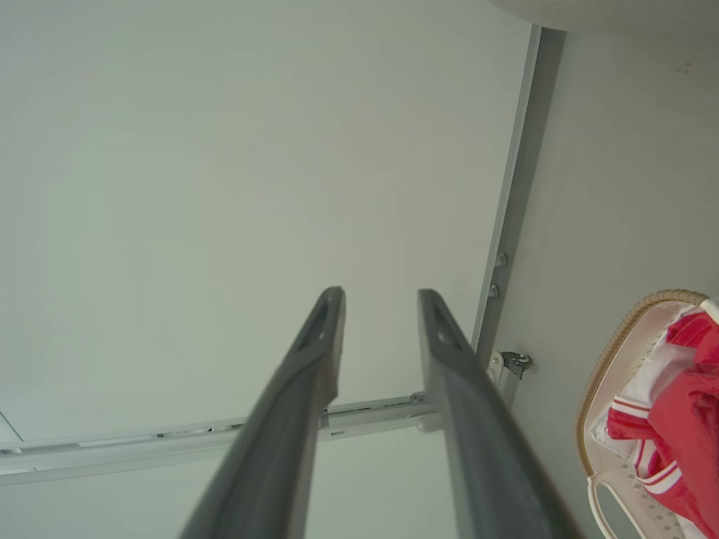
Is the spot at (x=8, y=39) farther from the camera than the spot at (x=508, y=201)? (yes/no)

no

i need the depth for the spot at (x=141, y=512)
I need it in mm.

About 732mm.

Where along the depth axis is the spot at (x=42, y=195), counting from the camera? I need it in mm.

Looks like 625mm.

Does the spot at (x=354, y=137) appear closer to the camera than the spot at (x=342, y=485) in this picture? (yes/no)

yes

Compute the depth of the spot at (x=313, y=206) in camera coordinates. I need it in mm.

Looks like 712mm.

